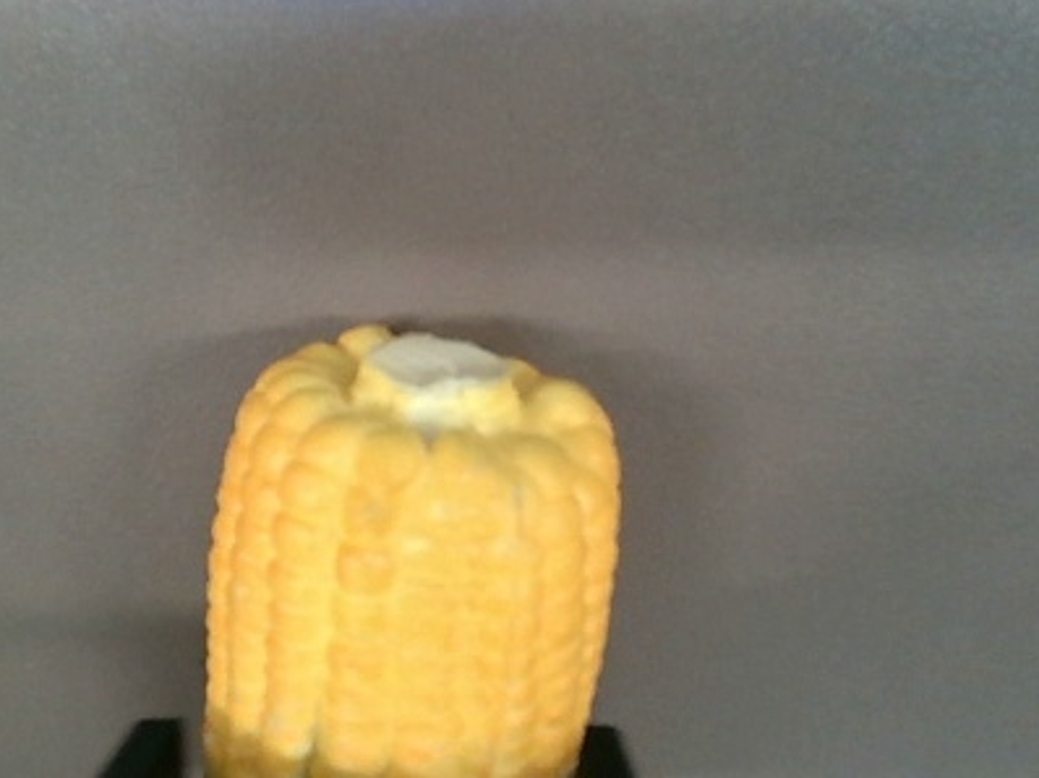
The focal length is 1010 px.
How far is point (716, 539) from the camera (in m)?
0.156
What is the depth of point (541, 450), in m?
0.114
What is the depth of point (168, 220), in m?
0.138
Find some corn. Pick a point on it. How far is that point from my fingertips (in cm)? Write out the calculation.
Where the fingertips would meet: at (384, 774), depth ≈ 16.4 cm
Corn: at (418, 499), depth ≈ 10.8 cm
Forward = object depth − fingertip depth = 10.8 − 16.4 = -5.6 cm
Right of the fingertips ≈ 0.7 cm
Down from the fingertips ≈ -5.0 cm
Total distance = √(forward² + right² + down²) = √((-5.6)² + 0.7² + (-5.0)²) = 7.5 cm
